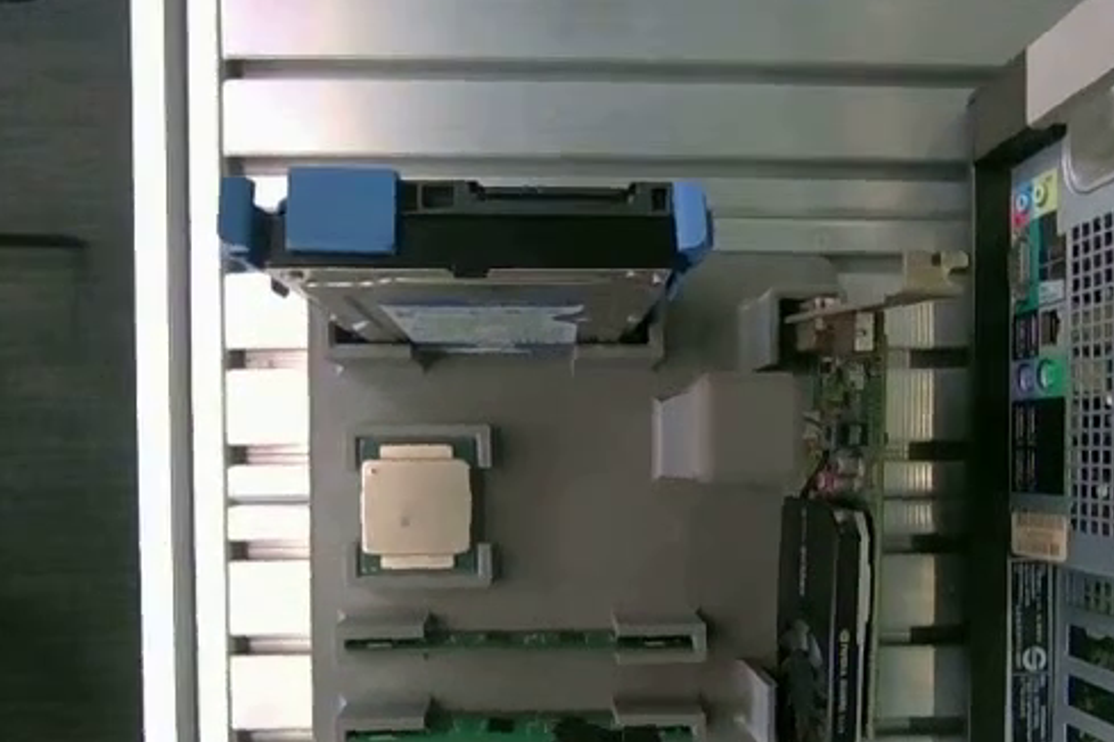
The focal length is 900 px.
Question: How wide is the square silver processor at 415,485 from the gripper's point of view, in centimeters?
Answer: 4.4

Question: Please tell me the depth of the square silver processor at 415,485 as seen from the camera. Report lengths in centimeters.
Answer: 35.5

